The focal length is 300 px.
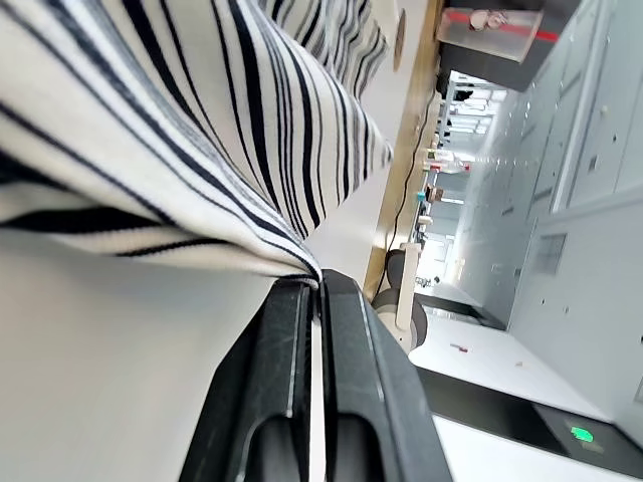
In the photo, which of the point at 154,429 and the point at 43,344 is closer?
the point at 43,344

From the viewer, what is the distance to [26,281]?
0.053m

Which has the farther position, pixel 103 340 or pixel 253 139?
pixel 253 139

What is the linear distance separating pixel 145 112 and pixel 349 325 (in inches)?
2.43

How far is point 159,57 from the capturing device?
0.066 meters

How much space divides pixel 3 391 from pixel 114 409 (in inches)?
1.08

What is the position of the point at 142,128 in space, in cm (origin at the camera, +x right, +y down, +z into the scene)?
(-3.6, -2.7, 6.2)

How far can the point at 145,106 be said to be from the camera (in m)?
0.063

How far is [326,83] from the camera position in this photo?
0.104 metres

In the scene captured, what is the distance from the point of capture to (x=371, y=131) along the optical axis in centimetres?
13.7

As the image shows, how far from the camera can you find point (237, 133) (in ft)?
0.297

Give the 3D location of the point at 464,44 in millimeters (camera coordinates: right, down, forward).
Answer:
(305, -450, 638)

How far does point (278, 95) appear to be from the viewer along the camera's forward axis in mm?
92

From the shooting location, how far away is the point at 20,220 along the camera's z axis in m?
0.053

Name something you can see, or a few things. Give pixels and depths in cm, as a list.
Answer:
- sleeve hem [252, 255]: 8.0 cm

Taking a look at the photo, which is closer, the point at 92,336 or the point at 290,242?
the point at 92,336

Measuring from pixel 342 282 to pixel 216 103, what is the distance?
0.195 feet

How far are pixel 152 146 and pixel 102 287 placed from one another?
0.106 ft
